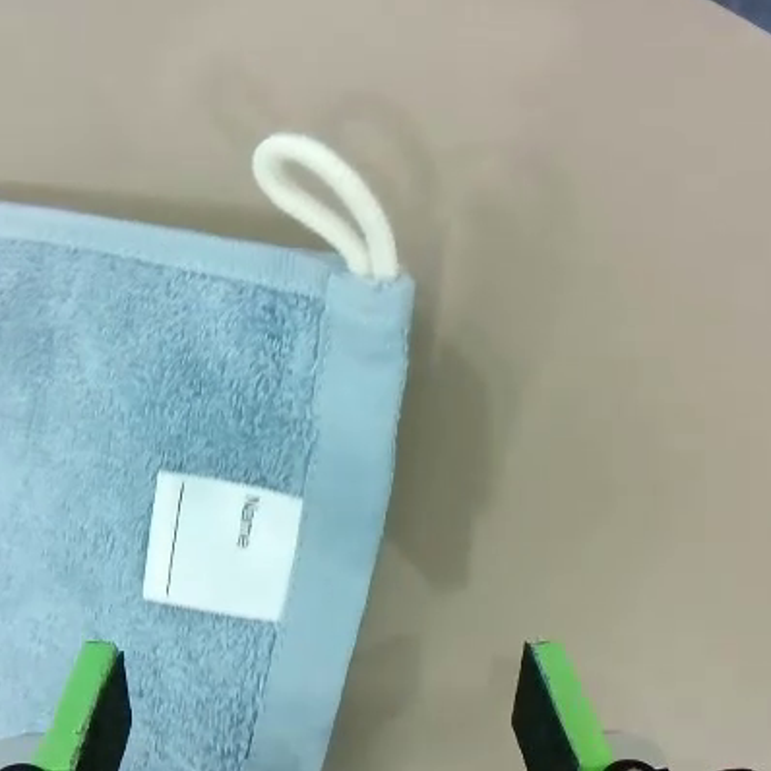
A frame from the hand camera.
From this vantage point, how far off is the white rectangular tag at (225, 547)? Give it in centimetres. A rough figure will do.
Approximately 17 centimetres.

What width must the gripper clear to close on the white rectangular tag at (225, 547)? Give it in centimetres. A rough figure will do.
The white rectangular tag at (225, 547): about 3 centimetres.

